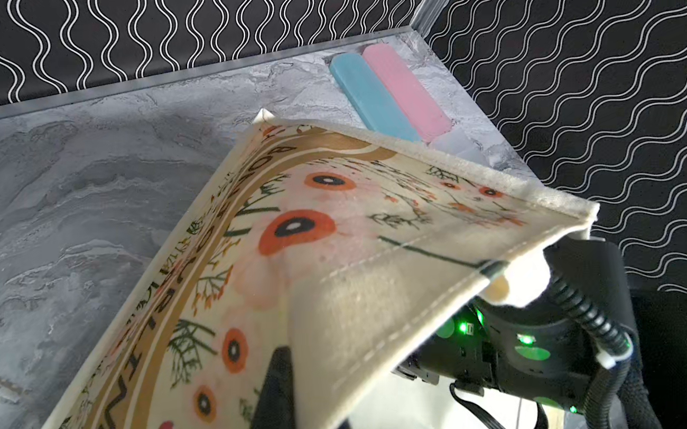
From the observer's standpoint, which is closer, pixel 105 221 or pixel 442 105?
pixel 105 221

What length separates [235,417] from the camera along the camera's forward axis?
4.34 inches

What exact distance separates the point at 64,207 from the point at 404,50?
65.5 cm

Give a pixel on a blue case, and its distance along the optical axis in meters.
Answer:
(371, 100), 0.635 meters

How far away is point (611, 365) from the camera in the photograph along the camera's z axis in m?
0.19

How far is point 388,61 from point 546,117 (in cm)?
31.0

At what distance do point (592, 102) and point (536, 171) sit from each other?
0.16 metres

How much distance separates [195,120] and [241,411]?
1.537 feet

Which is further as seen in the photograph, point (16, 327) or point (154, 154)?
point (154, 154)

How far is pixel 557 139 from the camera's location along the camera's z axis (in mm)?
698

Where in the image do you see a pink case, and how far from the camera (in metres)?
[406, 94], 0.664 metres

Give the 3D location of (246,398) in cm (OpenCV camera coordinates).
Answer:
(-3.0, 5.1, 11.0)

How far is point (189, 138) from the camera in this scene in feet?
1.58

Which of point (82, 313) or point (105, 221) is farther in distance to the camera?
point (105, 221)

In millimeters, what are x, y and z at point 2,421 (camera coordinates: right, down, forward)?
(-306, 174, 308)

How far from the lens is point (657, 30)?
53.6 cm

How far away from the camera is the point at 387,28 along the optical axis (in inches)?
29.83

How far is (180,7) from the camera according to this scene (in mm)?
451

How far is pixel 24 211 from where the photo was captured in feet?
1.22
